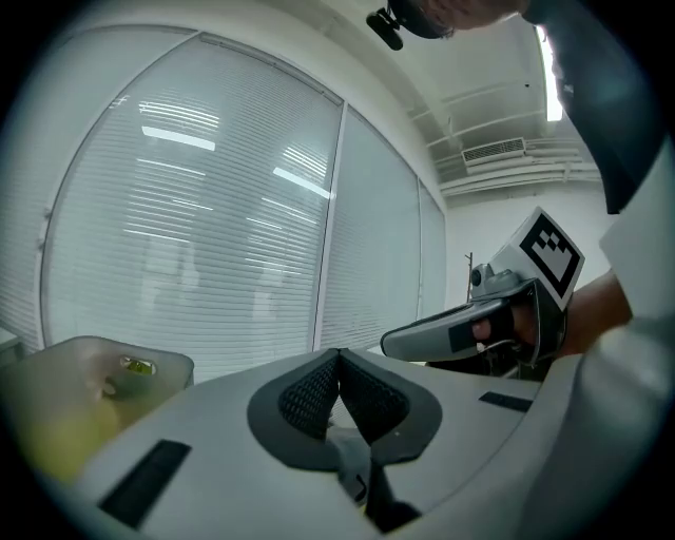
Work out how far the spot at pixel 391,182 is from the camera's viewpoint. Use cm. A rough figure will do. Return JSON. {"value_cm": 106}
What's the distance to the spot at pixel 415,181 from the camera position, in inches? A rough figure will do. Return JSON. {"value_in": 53}
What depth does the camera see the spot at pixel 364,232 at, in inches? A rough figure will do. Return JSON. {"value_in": 34}
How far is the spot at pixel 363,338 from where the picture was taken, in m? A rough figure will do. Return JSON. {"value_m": 0.85}
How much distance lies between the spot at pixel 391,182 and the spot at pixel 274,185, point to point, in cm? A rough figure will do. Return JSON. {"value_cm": 88}
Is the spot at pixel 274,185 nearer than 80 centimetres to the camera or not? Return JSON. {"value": true}
